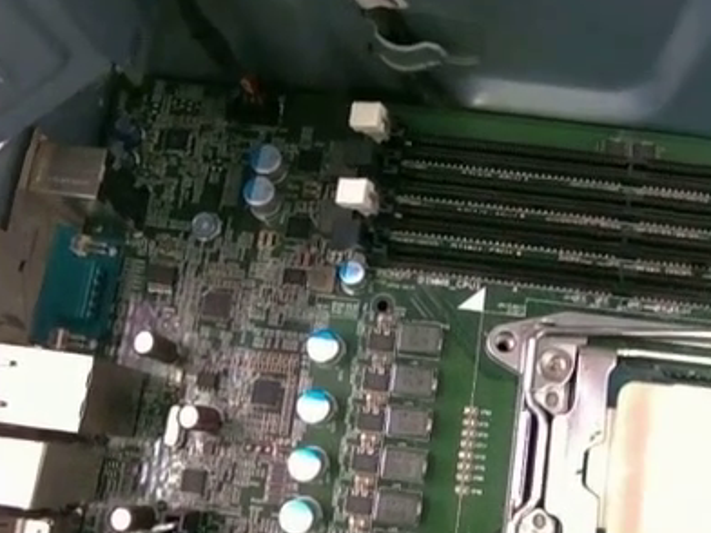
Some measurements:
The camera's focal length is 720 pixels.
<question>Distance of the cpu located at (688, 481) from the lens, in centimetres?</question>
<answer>15.9</answer>
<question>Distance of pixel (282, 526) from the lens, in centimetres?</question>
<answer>17.6</answer>
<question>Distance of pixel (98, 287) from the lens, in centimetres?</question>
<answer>19.3</answer>
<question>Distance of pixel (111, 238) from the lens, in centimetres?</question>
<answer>20.1</answer>
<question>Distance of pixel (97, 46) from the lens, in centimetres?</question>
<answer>15.3</answer>
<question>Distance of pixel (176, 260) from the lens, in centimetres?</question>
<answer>19.9</answer>
